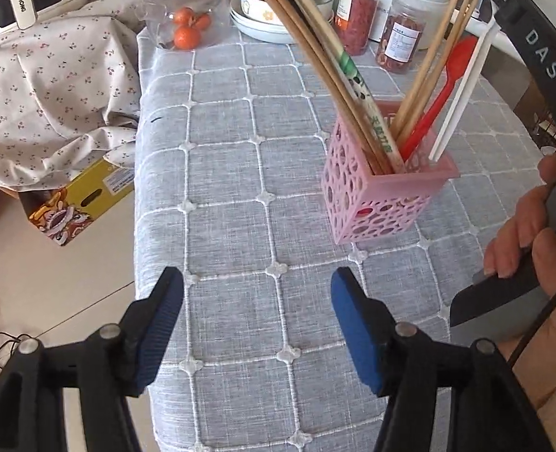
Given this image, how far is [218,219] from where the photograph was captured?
25.6 centimetres

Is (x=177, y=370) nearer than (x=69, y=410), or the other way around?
(x=177, y=370)

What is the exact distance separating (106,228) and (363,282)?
0.56m

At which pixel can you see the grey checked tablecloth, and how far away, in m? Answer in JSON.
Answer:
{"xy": [231, 165], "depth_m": 0.281}

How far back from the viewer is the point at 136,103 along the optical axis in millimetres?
470

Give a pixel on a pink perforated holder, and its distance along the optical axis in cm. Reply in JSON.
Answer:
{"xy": [383, 191], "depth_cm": 18.1}

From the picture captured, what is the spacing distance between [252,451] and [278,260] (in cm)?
15.7

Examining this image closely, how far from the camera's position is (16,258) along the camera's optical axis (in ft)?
1.67

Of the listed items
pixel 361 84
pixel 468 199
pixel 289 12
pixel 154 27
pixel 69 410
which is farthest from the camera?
pixel 69 410

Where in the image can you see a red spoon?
[436,99]

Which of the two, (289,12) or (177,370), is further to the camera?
(177,370)

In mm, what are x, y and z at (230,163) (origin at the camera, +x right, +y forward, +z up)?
(-46, 282, 62)

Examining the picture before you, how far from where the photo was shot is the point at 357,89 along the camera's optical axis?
15.6 centimetres

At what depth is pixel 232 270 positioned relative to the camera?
235 mm

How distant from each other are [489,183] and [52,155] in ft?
2.30

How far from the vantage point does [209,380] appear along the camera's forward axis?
19.2 cm

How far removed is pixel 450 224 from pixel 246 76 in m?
0.30

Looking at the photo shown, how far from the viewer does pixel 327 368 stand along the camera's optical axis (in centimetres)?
20.4

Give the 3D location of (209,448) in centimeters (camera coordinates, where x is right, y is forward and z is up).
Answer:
(-4.5, 16.5, -16.5)

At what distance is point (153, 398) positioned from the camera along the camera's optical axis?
18.4 centimetres
